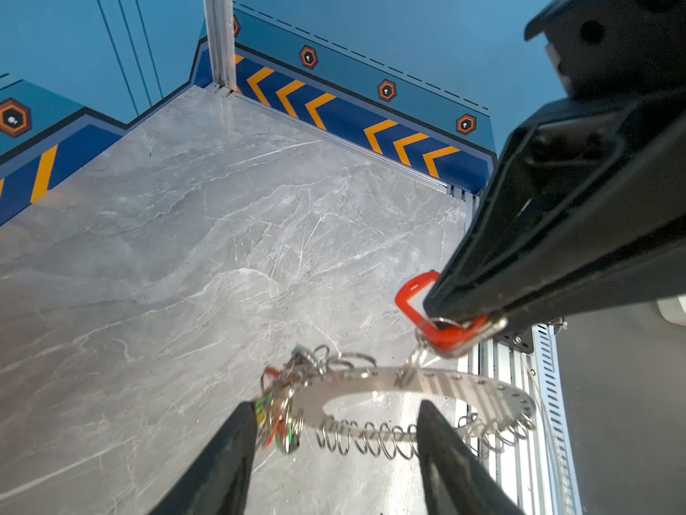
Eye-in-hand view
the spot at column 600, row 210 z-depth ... 7.1 centimetres.
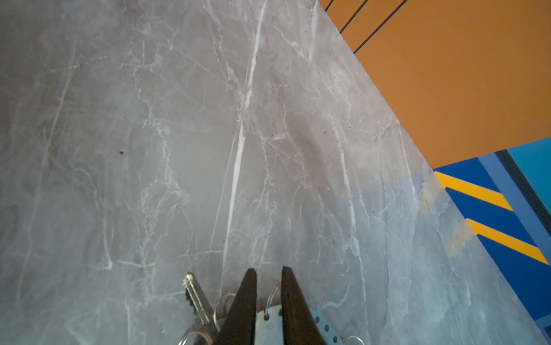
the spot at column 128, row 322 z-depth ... 10.9 centimetres.
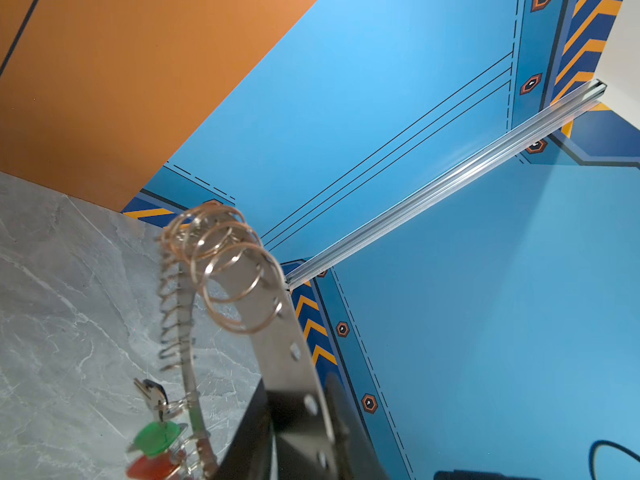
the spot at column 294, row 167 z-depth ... 57.4 centimetres.
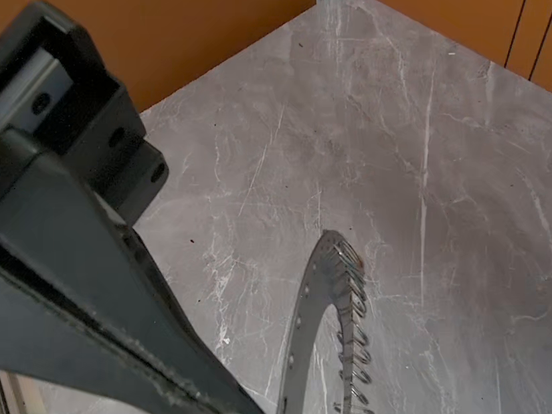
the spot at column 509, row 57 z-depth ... 63.9 centimetres.
